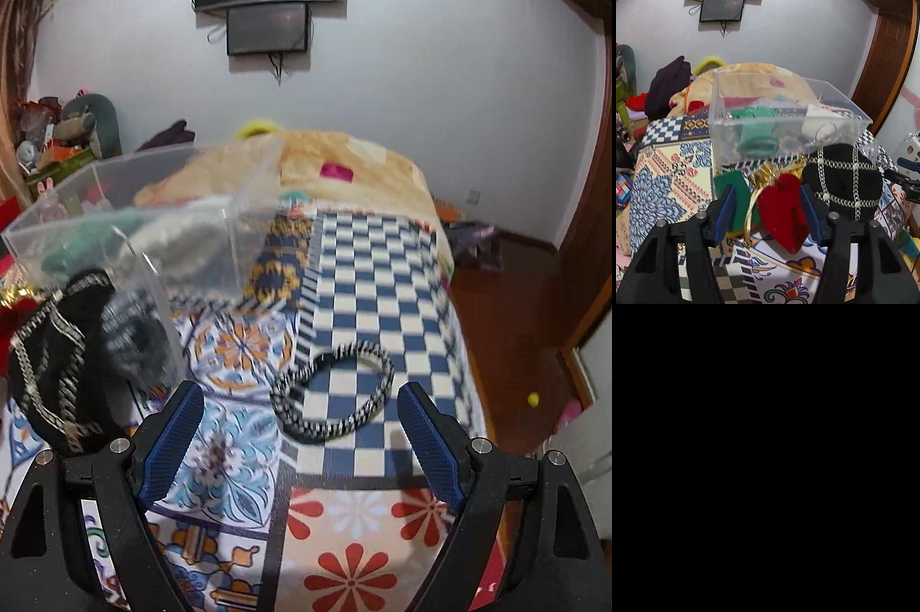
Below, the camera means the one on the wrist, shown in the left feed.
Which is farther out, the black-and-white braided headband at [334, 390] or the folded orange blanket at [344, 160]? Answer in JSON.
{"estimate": "folded orange blanket"}
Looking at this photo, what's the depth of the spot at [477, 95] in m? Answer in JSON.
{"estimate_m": 1.051}
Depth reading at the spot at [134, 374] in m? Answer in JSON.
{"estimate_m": 0.130}
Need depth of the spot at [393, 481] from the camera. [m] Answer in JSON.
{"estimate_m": 0.116}
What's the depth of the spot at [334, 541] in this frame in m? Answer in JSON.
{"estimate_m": 0.096}
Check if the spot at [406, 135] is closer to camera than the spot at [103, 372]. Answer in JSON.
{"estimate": false}
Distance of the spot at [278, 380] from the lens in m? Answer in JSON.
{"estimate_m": 0.153}
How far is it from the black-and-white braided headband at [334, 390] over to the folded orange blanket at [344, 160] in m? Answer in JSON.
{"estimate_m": 0.710}
